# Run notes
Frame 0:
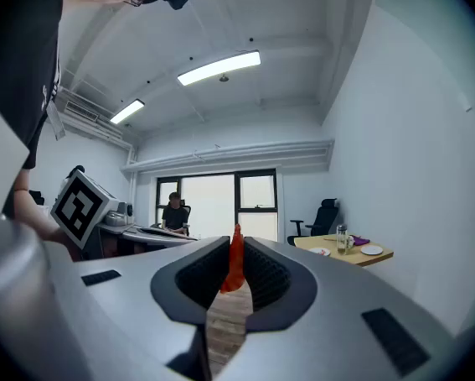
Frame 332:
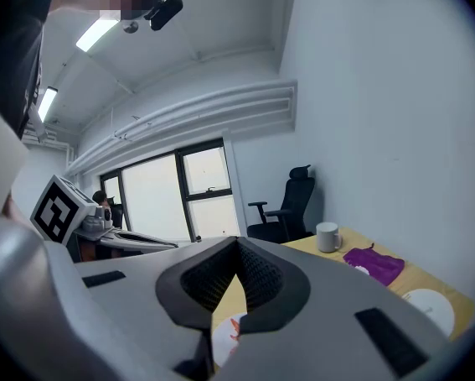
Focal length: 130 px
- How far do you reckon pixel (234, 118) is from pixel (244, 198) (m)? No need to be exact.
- 1.2 m
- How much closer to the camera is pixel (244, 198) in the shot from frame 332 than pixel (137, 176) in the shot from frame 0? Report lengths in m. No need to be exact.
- 1.7 m
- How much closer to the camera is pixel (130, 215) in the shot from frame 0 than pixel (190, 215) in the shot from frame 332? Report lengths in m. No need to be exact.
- 2.1 m
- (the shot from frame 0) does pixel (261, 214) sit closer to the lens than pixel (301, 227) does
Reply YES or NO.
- NO
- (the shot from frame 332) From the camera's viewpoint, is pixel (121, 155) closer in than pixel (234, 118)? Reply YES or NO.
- NO
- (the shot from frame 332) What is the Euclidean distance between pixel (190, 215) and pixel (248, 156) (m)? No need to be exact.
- 1.5 m
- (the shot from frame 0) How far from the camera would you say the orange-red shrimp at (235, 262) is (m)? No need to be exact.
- 0.1 m
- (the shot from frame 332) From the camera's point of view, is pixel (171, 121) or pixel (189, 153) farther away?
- Pixel (189, 153)
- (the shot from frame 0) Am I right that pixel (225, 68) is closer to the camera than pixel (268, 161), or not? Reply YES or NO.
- YES
